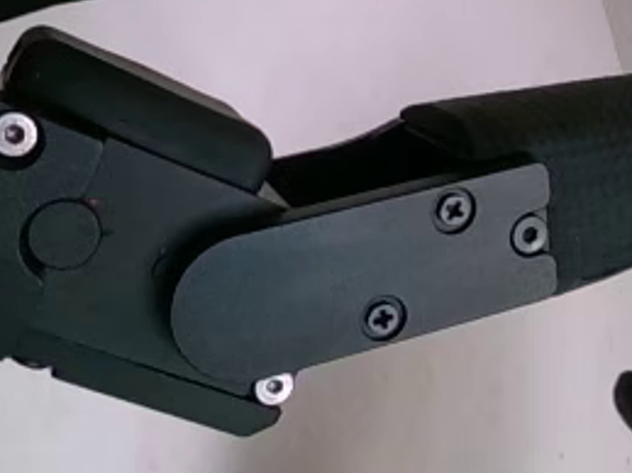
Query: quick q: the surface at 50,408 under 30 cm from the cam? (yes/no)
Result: Yes.
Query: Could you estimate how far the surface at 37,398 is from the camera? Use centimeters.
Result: 20 cm.
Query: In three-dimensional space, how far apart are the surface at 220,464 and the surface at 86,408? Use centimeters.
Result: 5 cm.
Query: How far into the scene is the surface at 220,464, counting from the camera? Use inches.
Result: 10 in.
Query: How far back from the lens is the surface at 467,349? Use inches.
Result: 15 in.
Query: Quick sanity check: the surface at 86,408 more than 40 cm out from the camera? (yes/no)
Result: No.
